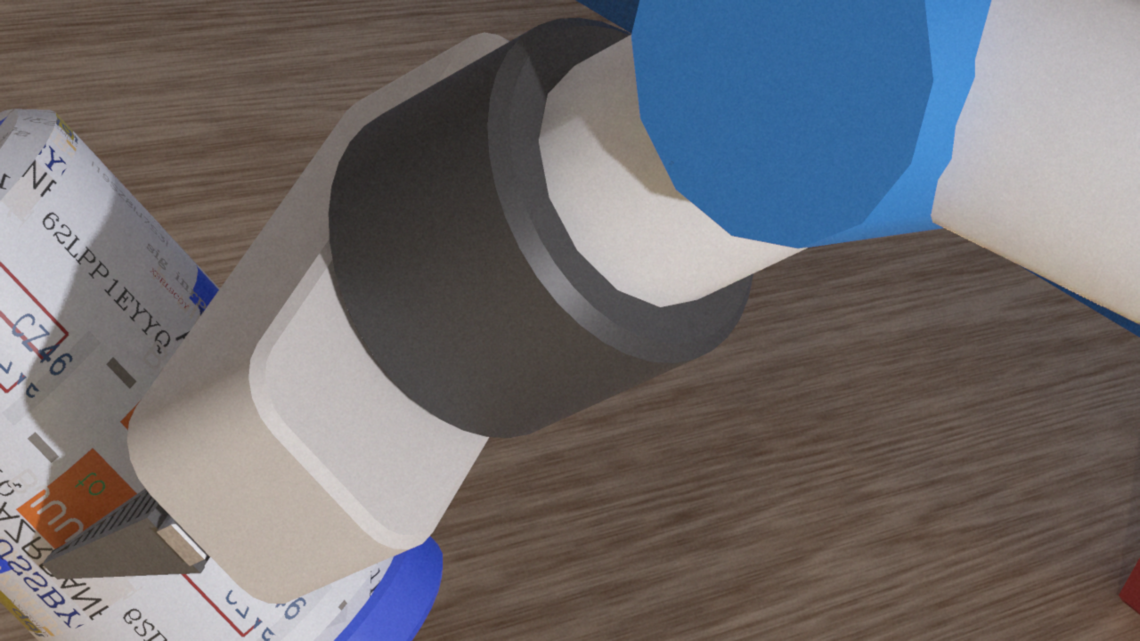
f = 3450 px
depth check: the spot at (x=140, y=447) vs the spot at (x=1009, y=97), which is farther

the spot at (x=140, y=447)

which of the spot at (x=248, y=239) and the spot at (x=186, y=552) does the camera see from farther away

the spot at (x=248, y=239)

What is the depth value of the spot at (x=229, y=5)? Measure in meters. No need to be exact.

3.28 m

